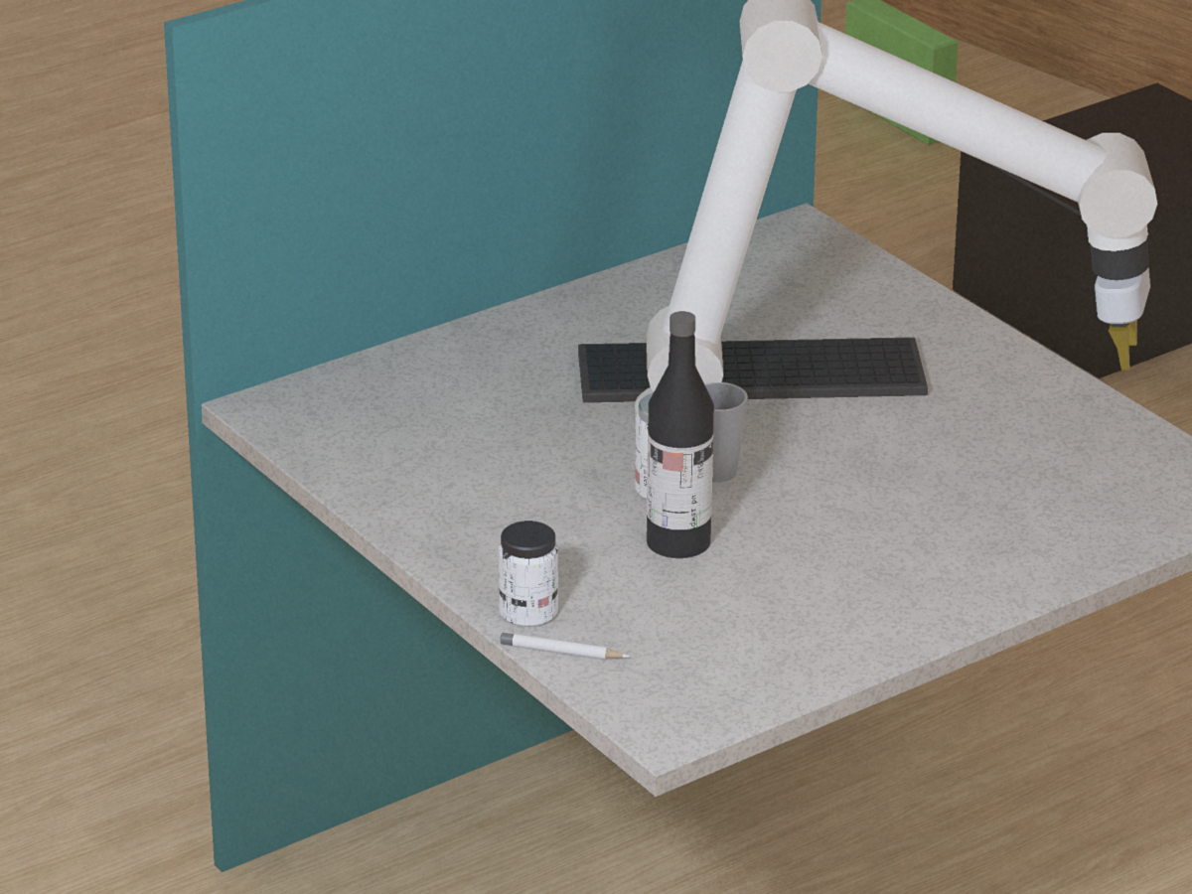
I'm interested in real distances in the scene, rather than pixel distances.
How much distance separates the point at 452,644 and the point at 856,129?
219.4 cm

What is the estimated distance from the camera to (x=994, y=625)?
4.23 m

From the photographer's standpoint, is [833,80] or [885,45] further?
[885,45]

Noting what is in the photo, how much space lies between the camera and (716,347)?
4523mm

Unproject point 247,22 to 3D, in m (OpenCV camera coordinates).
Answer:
(-0.416, -0.507, 4.445)

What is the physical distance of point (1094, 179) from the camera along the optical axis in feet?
14.41

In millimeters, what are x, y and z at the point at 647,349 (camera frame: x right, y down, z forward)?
(63, -120, 4565)

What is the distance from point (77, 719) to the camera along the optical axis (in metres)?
5.33

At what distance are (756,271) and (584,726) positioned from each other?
105.8 centimetres

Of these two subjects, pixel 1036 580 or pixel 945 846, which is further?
pixel 945 846

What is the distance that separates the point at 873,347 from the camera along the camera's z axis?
4.75m

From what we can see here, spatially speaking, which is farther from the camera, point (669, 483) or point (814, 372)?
point (814, 372)

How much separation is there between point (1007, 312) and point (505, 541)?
231.9 centimetres

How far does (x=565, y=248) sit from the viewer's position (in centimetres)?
490.4

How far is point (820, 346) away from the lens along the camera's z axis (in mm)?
4753

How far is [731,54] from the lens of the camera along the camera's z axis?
16.175ft

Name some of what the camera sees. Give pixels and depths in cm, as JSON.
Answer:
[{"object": "bottle", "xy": [679, 451], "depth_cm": 427.5}, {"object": "keyboard", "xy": [771, 369], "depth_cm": 470.1}]

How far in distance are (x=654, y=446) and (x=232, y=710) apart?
0.90 m
